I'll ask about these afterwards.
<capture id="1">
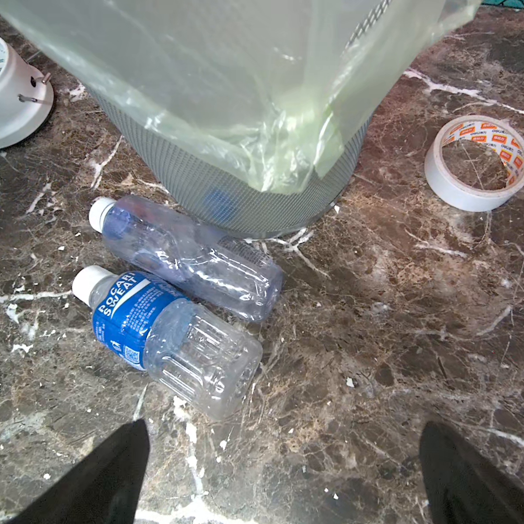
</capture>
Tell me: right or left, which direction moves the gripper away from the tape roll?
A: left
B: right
A

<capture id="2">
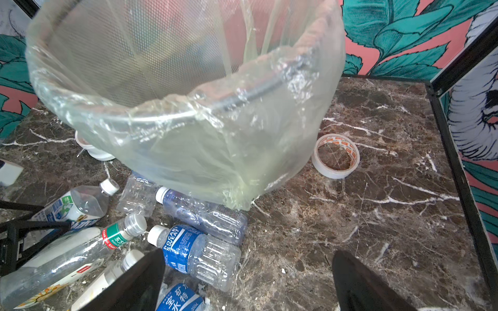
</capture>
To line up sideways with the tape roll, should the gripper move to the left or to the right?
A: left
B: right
B

